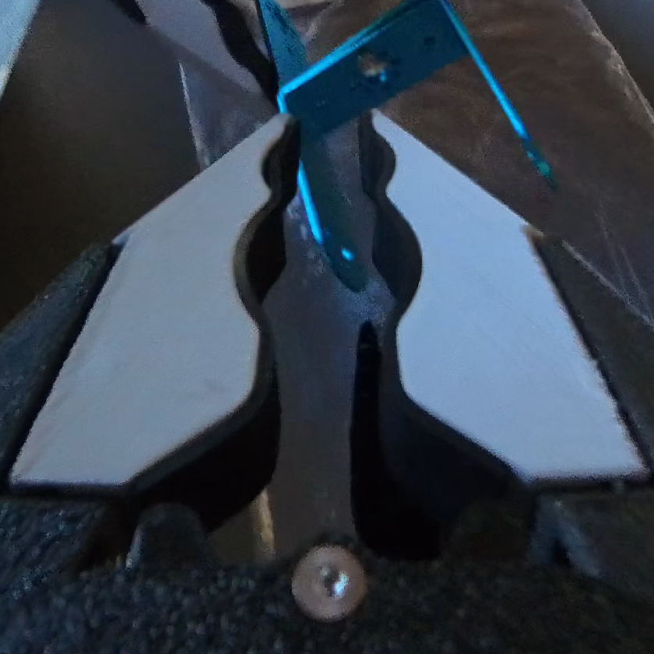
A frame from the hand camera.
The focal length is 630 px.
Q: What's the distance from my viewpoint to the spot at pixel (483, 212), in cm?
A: About 9.8 centimeters
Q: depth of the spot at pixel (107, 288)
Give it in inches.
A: About 3.4 inches
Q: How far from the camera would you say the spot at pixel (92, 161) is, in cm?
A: About 25.7 centimeters
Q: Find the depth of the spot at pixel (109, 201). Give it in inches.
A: About 9.8 inches
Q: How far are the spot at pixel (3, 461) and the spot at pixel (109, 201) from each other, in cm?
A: About 19.9 centimeters
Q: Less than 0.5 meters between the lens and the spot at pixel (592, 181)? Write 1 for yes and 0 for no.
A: 1
